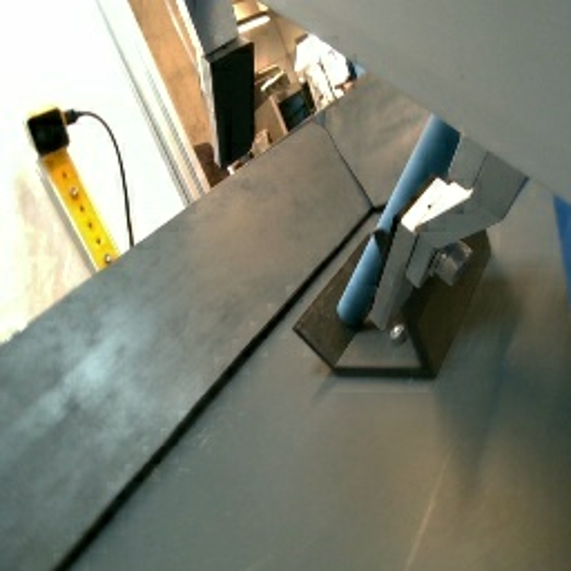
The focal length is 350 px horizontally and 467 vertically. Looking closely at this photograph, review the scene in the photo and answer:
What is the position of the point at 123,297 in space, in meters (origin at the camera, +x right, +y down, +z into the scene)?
(-0.185, 0.009, 0.415)

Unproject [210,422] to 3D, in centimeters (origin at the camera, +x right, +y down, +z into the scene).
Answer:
(-6.4, 9.5, 32.7)

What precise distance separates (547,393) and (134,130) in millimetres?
597

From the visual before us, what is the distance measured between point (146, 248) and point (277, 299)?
185mm

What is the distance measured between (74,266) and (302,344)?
0.38 meters

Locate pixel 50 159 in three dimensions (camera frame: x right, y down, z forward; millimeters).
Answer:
(-309, -130, 467)

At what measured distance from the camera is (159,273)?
44.0cm

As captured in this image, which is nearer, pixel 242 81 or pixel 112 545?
pixel 242 81

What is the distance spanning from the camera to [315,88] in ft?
10.37

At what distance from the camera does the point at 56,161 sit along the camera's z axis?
472mm

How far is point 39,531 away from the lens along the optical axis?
0.922 feet

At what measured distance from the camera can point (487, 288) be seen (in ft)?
0.78

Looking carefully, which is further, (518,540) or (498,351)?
(498,351)

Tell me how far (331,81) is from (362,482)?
10.883ft

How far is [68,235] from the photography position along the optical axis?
515mm

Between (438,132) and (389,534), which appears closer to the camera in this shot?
(389,534)

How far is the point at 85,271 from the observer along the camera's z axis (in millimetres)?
523

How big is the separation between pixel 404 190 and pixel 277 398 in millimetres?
162

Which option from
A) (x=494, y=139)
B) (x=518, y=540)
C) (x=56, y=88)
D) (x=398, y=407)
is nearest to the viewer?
(x=494, y=139)

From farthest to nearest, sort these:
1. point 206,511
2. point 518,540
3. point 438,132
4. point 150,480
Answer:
point 150,480 > point 206,511 > point 438,132 > point 518,540

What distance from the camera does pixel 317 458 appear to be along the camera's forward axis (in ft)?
0.69

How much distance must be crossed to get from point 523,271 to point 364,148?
385 millimetres

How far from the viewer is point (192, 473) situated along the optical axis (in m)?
0.28
